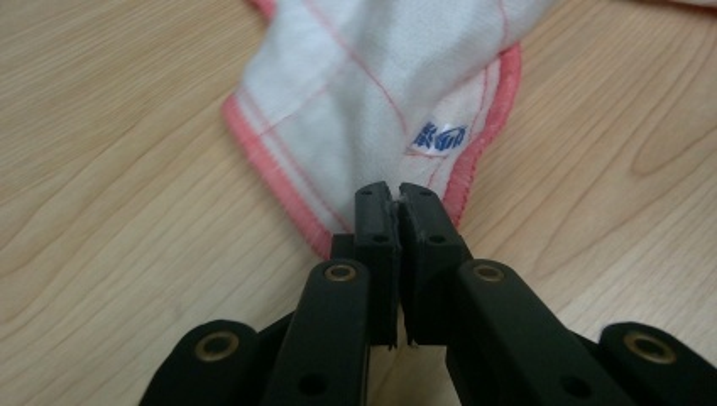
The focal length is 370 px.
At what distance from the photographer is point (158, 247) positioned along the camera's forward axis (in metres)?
0.12

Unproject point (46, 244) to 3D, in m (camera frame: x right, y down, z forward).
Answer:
(-0.102, 0.013, 0.119)

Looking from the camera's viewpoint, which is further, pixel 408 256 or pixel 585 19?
pixel 585 19

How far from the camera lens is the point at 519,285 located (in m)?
0.07

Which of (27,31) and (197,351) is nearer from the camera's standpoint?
(197,351)

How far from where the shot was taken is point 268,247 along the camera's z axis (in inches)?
4.50

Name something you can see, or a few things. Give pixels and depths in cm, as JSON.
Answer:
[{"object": "small blue label", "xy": [440, 136], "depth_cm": 11.2}, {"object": "cloth", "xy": [364, 93], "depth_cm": 12.0}]

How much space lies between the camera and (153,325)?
0.11 metres

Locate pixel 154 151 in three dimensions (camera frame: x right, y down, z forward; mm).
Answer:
(-73, -19, 131)

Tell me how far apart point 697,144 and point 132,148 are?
0.20 m

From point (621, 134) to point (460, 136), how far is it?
59mm

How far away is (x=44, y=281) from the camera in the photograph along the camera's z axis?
0.11 metres

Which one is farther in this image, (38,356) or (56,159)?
(56,159)

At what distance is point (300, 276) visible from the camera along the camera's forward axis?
0.11m

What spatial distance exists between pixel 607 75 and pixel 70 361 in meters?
0.20

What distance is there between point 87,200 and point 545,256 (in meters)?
0.15

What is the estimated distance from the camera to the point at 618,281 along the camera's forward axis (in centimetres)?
10.4

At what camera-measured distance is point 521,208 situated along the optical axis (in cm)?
11.5
